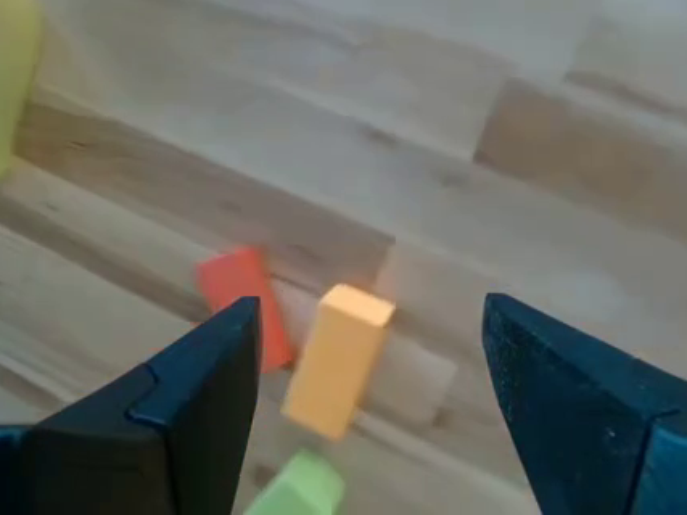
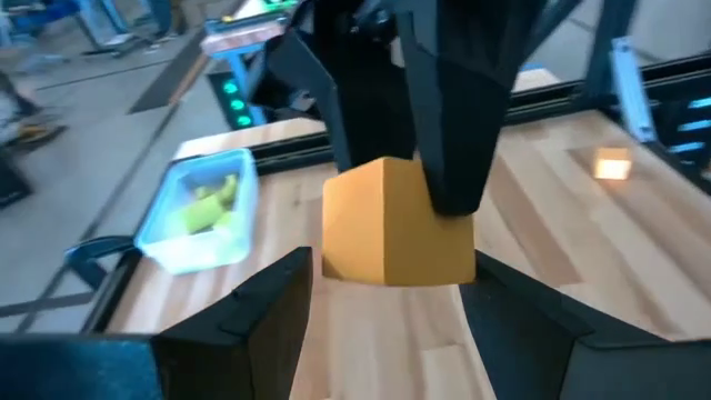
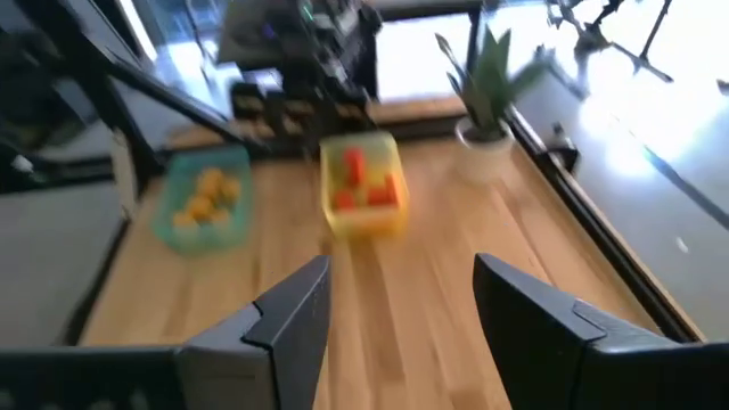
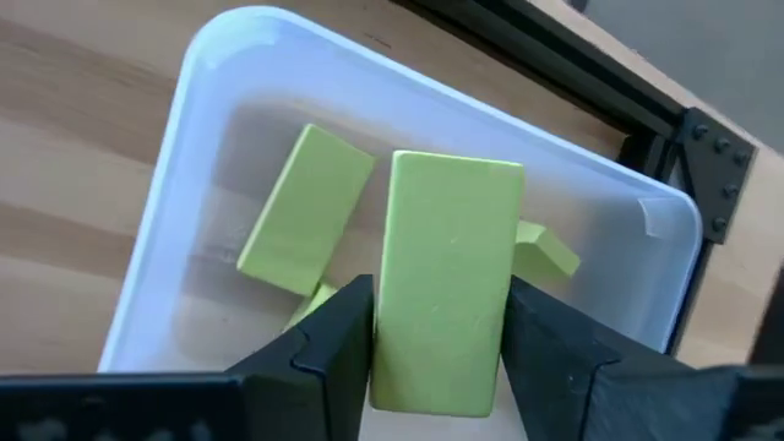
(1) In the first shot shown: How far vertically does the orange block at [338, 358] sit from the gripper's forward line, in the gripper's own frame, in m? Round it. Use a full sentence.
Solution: In the end effector frame, the vertical misalignment between the approach axis and the orange block at [338, 358] is 0.08 m down.
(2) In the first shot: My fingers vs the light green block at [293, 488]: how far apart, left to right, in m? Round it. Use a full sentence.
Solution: The sideways correction needed to align the end effector with the light green block at [293, 488] is 0.03 m to the left.
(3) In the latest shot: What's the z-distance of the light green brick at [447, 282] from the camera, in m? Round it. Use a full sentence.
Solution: The light green brick at [447, 282] has a depth from the camera of 0.09 m.
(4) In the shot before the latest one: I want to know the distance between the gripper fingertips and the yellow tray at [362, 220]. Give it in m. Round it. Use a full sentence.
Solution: Measured from the fingertips, the yellow tray at [362, 220] is 0.43 m away.
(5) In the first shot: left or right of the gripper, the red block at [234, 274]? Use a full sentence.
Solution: The lateral correction needed for the red block at [234, 274] is to the left.
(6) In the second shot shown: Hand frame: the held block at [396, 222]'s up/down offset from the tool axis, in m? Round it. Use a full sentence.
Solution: In the wrist camera image, the vertical offset of the held block at [396, 222] from the gripper's pointing line is 0.02 m up.
